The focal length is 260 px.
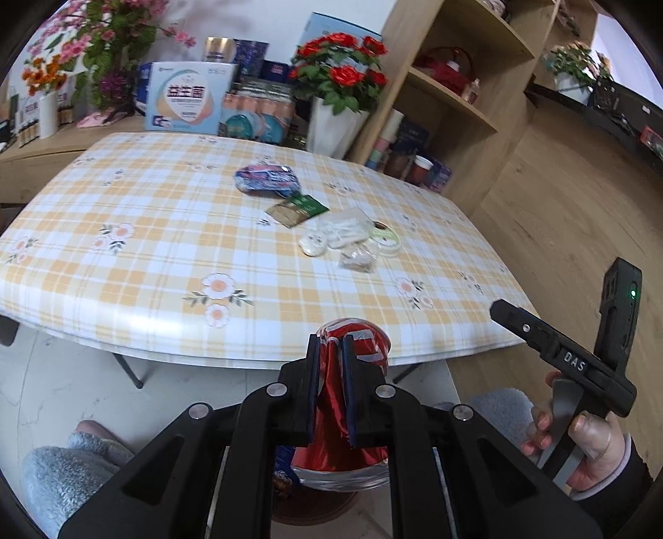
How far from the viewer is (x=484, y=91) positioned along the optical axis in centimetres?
65.8

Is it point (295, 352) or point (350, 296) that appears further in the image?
point (350, 296)

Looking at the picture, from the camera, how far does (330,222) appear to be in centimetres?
39.7

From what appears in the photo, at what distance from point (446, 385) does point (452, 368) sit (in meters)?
0.075

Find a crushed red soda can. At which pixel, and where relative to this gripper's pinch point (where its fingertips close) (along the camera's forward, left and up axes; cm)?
(365, 348), offset (0.0, -1.9, -0.4)

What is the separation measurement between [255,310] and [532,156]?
3.246 ft

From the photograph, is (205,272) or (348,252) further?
(348,252)

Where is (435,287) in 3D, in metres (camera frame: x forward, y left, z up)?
(0.407, -0.179, -0.021)

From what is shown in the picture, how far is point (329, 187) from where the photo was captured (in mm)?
530

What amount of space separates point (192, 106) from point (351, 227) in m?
0.634

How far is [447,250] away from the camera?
52.8 centimetres

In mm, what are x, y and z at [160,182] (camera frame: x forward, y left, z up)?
(353, 296, 162)

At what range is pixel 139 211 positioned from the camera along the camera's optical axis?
290 mm

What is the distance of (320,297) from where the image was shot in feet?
1.000

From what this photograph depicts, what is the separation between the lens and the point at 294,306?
0.928 ft

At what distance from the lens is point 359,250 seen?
0.375 metres

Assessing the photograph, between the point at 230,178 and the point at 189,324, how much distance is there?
31.5 cm

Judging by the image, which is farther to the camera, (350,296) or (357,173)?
(357,173)
